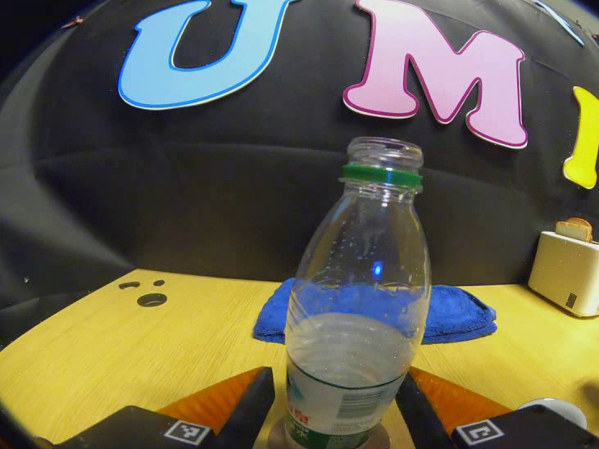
Input: Find the distance between point [339, 167] and the camera.
Output: 0.356 metres.
Input: need distance point [114, 238] to point [388, 295]
Output: approx 0.507 metres
Input: In this picture, how far from the camera is point [206, 292]?
Output: Looks like 0.391 metres.
